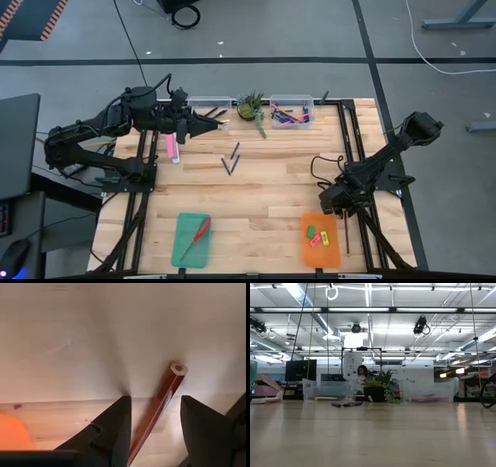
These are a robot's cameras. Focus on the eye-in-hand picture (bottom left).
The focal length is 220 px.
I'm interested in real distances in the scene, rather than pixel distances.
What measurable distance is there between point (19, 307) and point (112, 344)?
0.03 m

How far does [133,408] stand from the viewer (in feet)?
0.39

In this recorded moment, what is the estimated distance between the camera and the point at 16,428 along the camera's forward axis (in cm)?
12.4

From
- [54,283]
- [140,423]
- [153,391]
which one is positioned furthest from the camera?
[140,423]

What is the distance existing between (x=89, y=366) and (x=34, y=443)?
79mm

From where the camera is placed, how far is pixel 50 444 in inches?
5.71

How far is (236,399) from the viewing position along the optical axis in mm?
122

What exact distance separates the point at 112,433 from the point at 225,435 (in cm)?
3.4

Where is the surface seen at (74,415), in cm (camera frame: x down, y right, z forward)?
(2.2, -2.6, 12.3)

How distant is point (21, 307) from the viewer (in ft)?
0.22

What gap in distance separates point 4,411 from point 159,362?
0.08 meters

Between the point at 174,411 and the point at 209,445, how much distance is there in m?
0.05

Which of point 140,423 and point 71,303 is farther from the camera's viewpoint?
point 140,423

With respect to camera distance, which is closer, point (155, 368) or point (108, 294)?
point (108, 294)

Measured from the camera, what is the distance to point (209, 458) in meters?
0.07

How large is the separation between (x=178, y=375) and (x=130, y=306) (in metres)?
0.04

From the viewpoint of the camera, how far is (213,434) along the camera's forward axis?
7.1 cm

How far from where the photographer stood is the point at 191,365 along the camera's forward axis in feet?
0.32

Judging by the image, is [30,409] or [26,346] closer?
[26,346]

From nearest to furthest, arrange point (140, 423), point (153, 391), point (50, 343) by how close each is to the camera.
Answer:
point (50, 343) < point (153, 391) < point (140, 423)

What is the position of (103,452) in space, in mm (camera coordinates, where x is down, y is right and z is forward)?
(20, -5, 57)

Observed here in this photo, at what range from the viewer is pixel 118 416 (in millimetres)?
81

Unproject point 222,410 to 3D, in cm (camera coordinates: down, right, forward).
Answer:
(2.1, 6.0, 13.1)
